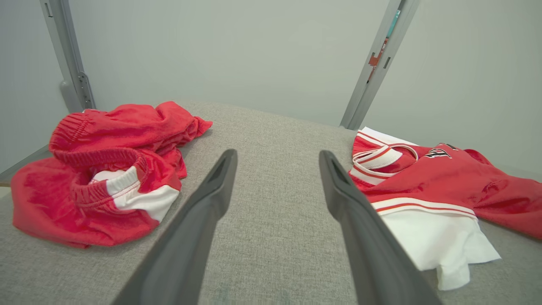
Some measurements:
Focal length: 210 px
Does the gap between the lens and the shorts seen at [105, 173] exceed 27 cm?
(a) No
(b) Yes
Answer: a
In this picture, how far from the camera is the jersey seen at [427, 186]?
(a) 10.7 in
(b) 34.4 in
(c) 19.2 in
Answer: a
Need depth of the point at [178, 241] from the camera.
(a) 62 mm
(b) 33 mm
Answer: a
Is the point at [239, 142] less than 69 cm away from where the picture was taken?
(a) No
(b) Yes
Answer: b
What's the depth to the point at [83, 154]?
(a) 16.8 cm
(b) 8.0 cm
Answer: a
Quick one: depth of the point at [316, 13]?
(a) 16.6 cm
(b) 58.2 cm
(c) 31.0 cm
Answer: b
